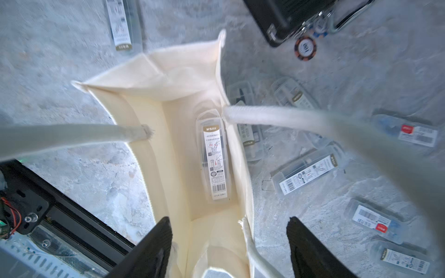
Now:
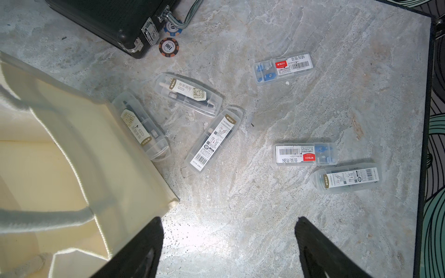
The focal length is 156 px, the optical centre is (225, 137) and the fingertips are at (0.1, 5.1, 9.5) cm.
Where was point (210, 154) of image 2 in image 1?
[300, 184]
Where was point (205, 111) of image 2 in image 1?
[311, 137]
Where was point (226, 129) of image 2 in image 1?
[325, 168]
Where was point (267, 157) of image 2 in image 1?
[341, 206]
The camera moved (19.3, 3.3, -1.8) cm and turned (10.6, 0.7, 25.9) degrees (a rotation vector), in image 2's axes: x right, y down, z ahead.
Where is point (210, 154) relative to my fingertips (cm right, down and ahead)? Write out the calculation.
Same point in image 1: (300, 184)
Lens distortion: small
Corrected for the turn = (300, 184) rotated by (-10.6, -0.7, -25.9) degrees = (322, 176)
Parallax in x = 322 − 210 = 112 px
Pixels from centre = 322 − 225 = 97 px
Depth = (focal length × move right − pixels from centre × move ahead) ÷ parallax = (156 × 19.3 − 97 × (-1.8)) ÷ 112 = (3010.8 − (-174.6)) ÷ 112 = 3185.4 ÷ 112 = 28.4 cm
Right of the camera ≈ -2.7 cm
Down from the camera ≈ 2.8 cm
From the fingertips = (right, down, depth) − fingertips = (-2.7, 2.8, 28.4) − (0.1, 5.1, 9.5) = (-2.8, -2.3, 18.9) cm
Between the fingers? no
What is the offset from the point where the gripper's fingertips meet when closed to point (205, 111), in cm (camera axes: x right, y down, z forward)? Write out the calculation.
Same point in image 1: (311, 137)
Lens distortion: small
Corrected for the turn = (311, 137) rotated by (-10.6, -0.7, -25.9) degrees = (306, 128)
Parallax in x = 306 − 205 = 101 px
Pixels from centre = 306 − 225 = 81 px
Depth = (focal length × move right − pixels from centre × move ahead) ÷ parallax = (156 × 19.3 − 81 × (-1.8)) ÷ 101 = (3010.8 − (-145.8)) ÷ 101 = 3156.6 ÷ 101 = 31.3 cm
Right of the camera ≈ -3.8 cm
Down from the camera ≈ -4.9 cm
From the fingertips = (right, down, depth) − fingertips = (-3.8, -4.9, 31.3) − (0.1, 5.1, 9.5) = (-3.9, -10.0, 21.8) cm
Between the fingers? no
